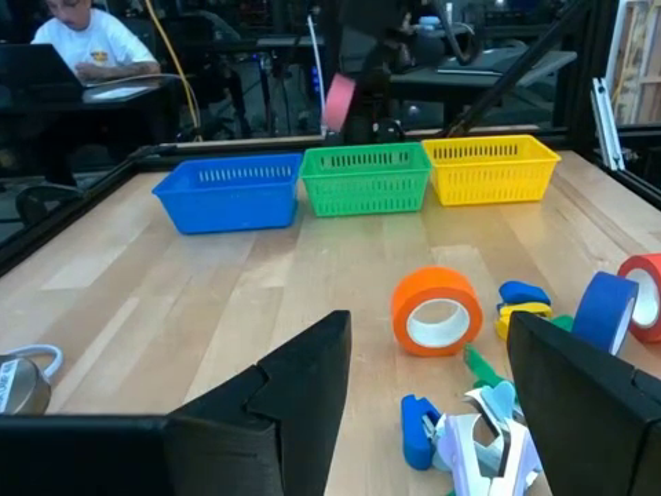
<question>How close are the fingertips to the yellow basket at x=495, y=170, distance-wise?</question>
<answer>~43.9 cm</answer>
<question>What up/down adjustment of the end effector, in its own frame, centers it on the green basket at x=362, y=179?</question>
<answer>down by 3.8 cm</answer>
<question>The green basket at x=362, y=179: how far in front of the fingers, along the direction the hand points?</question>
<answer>~39.9 cm</answer>
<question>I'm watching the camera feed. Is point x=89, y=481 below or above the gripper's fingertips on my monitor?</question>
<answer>below</answer>
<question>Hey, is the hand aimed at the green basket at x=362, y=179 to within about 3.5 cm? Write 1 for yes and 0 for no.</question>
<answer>0</answer>
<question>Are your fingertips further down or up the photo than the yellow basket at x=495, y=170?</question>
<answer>down</answer>
